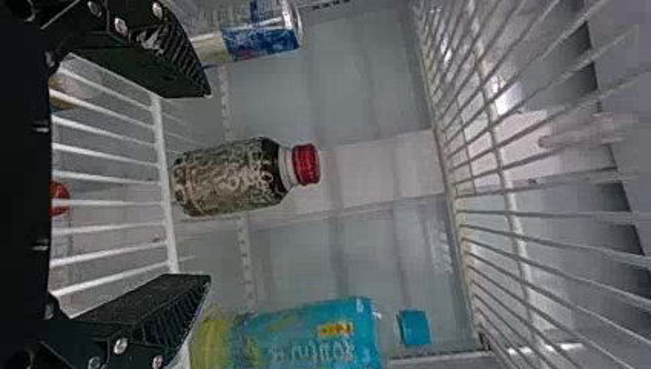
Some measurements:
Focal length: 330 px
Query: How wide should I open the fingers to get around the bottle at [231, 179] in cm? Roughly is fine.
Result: ~6 centimeters
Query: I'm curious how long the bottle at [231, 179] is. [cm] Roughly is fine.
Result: ~13 centimeters
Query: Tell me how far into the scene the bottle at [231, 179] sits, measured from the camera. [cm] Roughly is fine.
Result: ~29 centimeters
